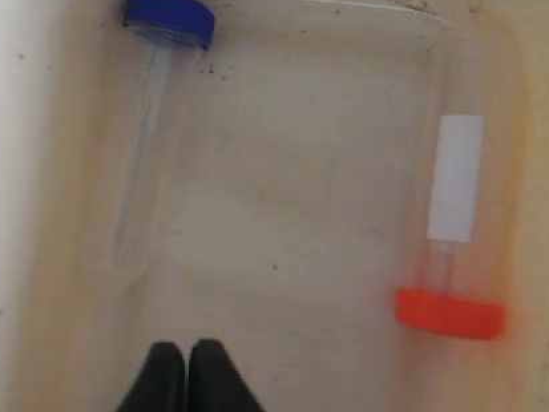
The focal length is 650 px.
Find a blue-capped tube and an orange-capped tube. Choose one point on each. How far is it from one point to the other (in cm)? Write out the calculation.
Blue-capped tube: pixel (165, 17), depth ≈ 23.3 cm
Orange-capped tube: pixel (453, 314), depth ≈ 22.5 cm
Difference in the image plane ≈ 14.3 cm
Depth difference = 23.3 − 22.5 = 0.8 cm
Total distance = √(difference in the image plane² + depth difference²) = √(14.3² + 0.8²) = 14.3 cm
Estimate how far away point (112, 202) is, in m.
0.261
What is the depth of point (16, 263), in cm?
21.4
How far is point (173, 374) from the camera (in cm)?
10.1
